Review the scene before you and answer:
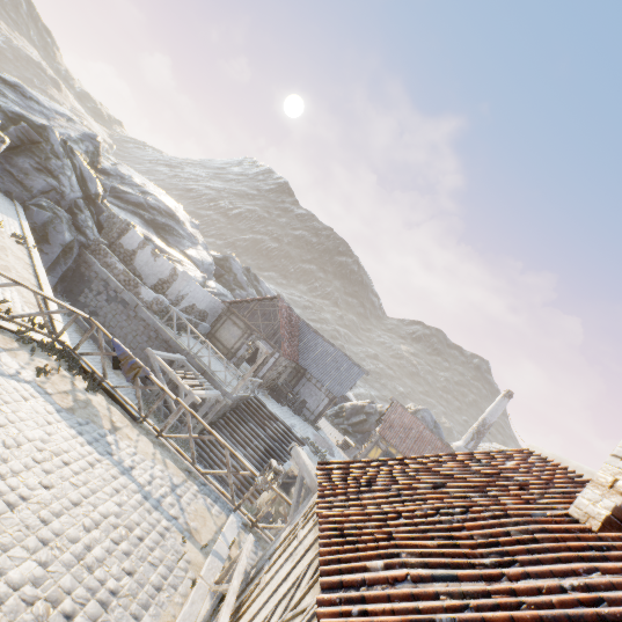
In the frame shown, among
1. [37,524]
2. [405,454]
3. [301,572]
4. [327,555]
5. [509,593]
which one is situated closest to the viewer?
[509,593]

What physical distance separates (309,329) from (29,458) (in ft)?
88.7

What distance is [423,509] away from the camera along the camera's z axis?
524 cm

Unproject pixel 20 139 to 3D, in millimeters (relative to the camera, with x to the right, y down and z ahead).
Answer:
(-17442, -10254, 20997)

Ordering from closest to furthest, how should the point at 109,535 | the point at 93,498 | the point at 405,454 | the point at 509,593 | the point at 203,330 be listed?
the point at 509,593
the point at 109,535
the point at 93,498
the point at 203,330
the point at 405,454

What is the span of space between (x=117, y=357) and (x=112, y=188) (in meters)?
27.3

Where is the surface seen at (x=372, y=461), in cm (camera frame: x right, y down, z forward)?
(119, 299, 752)

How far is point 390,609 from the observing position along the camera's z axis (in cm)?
334

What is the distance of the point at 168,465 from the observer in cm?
948

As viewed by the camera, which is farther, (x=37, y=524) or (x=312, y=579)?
(x=37, y=524)

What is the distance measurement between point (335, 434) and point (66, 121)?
34737 millimetres

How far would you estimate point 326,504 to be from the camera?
221 inches

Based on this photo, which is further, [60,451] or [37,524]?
[60,451]

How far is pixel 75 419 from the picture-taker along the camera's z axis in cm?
818

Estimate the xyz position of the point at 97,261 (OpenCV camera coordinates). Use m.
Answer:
(-13.74, -3.20, 23.00)

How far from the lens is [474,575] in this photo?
373cm

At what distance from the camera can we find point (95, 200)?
80.4ft

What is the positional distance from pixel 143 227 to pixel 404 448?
92.4 feet

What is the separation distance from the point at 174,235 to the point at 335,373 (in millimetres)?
20910

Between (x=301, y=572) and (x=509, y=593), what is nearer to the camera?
(x=509, y=593)

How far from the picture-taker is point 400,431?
29.7m

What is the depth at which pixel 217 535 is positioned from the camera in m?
8.54

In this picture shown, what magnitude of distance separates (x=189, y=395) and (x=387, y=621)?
1452 cm
